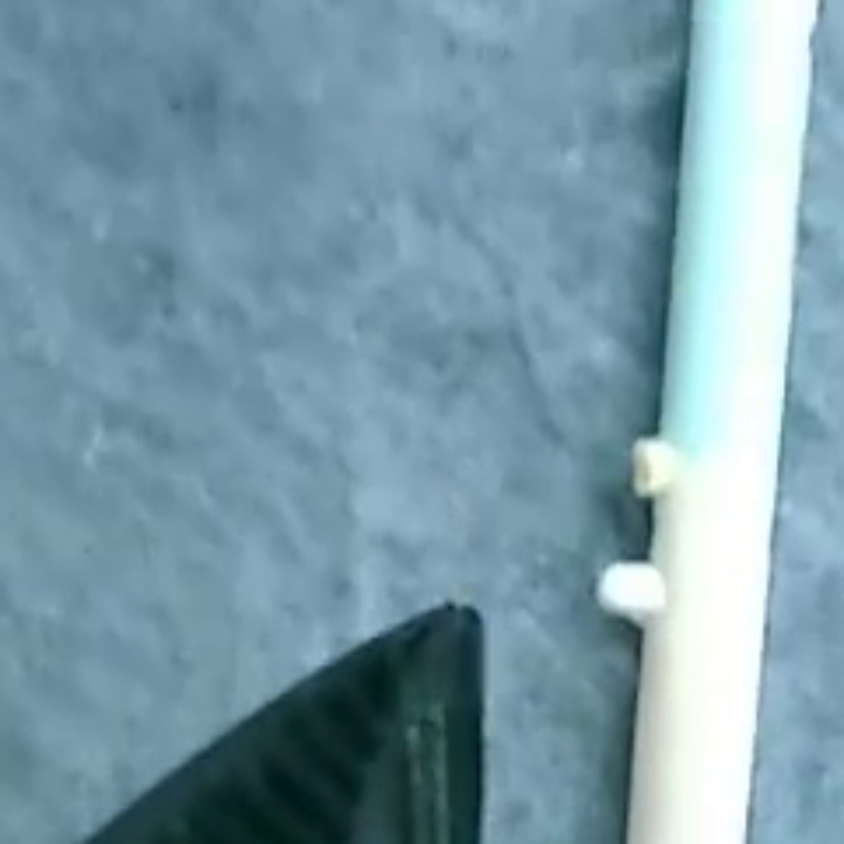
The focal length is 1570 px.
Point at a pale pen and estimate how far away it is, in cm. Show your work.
Location: (712, 323)
Endpoints: (636, 485), (776, 497)
Size in pixels = sqrt((776 - 636)**2 + (497 - 485)**2) = 141 px
Physical size ~ 1.4 cm
Depth = focal length * physical size / size in pixels = 1570 * 1.4 / 141 = 15.6 cm
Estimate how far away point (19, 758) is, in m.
0.16
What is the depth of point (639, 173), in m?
0.16
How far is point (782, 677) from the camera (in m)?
0.17
